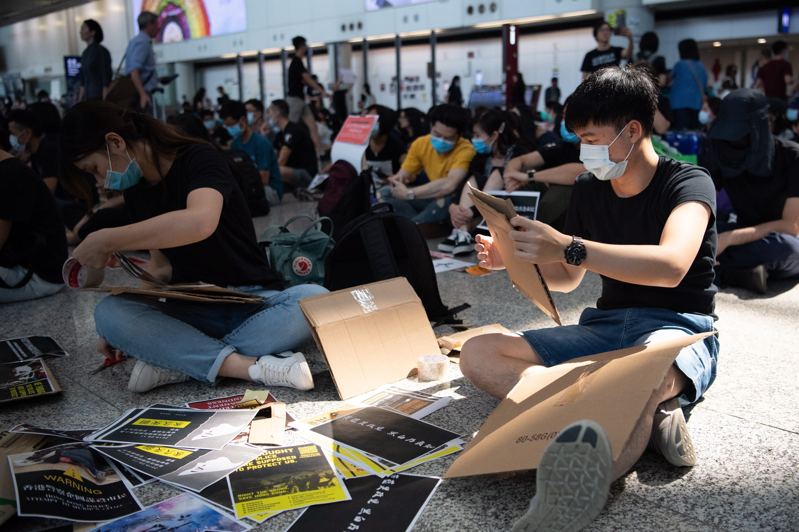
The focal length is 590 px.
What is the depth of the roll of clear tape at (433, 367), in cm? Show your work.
Edge pixels: (417, 365), (449, 365)
Real size ≈ 10.3 cm
Size in the image = 449 − 417 = 32 px
Distance = focal length × real size / size in the image = 590 × 10.3 / 32 = 189.9 cm
